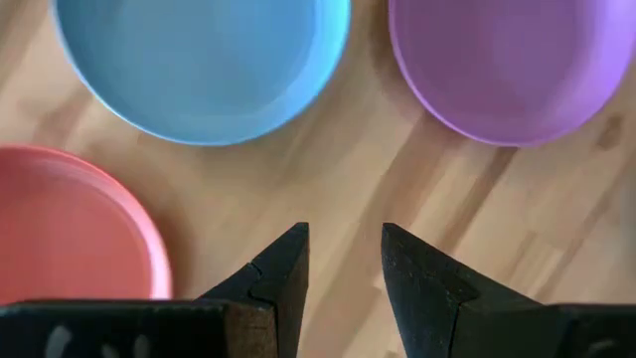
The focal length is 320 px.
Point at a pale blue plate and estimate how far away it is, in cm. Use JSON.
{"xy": [206, 69], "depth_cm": 24.4}
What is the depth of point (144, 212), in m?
0.224
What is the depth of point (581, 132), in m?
0.279
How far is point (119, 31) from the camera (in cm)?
23.3
